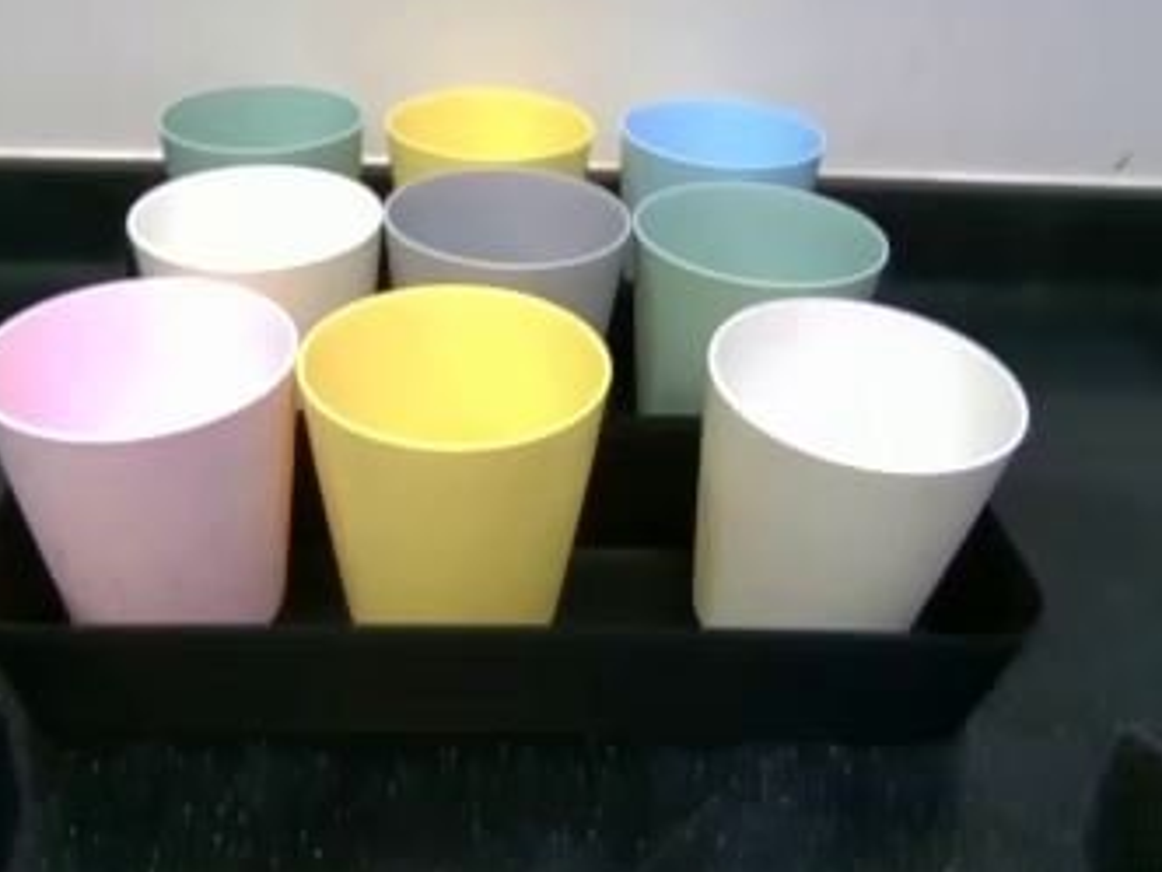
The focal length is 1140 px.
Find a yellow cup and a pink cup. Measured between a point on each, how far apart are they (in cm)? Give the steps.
Yellow cup: pixel (453, 372), depth ≈ 30.2 cm
Pink cup: pixel (134, 372), depth ≈ 29.1 cm
Offset across the image ≈ 8.1 cm
Depth offset = 30.2 - 29.1 = 1.1 cm
Distance = sqrt(offset across the image^2 + depth offset^2) = sqrt(8.1^2 + 1.1^2) = 8.2 cm
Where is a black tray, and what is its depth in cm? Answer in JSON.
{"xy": [624, 670], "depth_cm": 26.8}
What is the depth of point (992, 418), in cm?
27.2
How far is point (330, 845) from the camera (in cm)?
26.1
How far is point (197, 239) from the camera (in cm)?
35.5
